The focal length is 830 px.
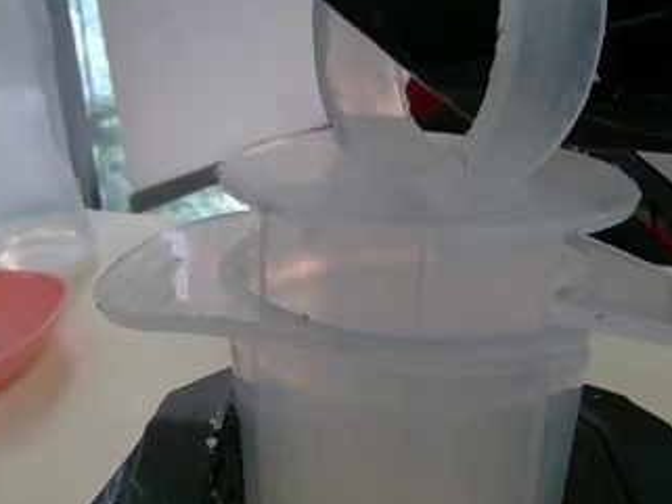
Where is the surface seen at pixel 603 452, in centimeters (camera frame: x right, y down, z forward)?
(2.5, 1.9, 7.5)

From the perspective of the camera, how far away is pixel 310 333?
7.1 cm

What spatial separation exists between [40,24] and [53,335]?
1.590 ft

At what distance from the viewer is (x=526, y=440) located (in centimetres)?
7.3

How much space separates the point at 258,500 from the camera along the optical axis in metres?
0.080

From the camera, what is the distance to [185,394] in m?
0.085

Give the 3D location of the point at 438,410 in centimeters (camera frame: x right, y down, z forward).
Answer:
(0.9, 1.4, 7.0)

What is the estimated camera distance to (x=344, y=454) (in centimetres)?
7.3

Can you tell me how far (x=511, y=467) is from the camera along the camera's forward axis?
0.073m

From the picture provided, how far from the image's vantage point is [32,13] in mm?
890

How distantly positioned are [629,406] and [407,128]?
0.116 ft

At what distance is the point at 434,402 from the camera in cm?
6.9

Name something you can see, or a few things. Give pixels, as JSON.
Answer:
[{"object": "plunger ring", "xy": [465, 5]}]

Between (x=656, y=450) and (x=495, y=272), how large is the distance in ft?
0.077
